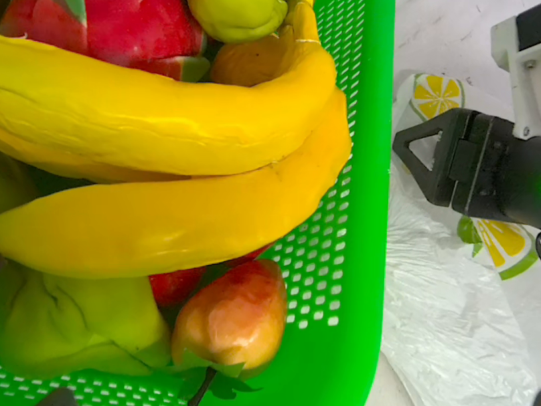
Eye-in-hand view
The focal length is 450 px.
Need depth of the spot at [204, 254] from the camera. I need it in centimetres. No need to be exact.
Looks like 19 centimetres.
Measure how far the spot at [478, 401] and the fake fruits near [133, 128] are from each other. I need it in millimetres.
Close to 324 millimetres.
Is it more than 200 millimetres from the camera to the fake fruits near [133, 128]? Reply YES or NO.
NO
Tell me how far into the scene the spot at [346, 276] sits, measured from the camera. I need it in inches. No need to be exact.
The depth is 9 inches.
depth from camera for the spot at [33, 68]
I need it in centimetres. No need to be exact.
Roughly 15 centimetres from the viewpoint.
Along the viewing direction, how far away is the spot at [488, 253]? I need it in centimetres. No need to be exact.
About 40 centimetres.
